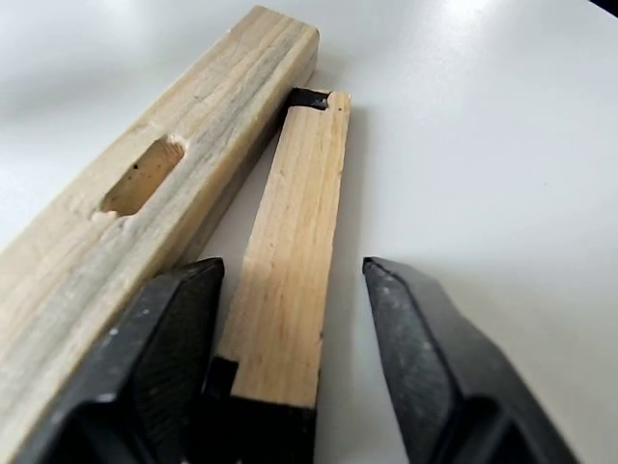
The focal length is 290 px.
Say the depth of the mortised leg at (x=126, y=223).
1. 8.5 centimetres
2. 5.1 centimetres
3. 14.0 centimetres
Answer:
1.
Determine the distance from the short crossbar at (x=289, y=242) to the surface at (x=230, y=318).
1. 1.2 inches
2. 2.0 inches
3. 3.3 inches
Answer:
1.
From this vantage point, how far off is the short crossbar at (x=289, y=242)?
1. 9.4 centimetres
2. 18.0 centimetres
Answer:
1.
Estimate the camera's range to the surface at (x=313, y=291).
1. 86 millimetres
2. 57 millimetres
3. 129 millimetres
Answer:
1.
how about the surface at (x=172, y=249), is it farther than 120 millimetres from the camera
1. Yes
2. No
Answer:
2.
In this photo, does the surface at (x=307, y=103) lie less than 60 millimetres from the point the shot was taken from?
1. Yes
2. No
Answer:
2.
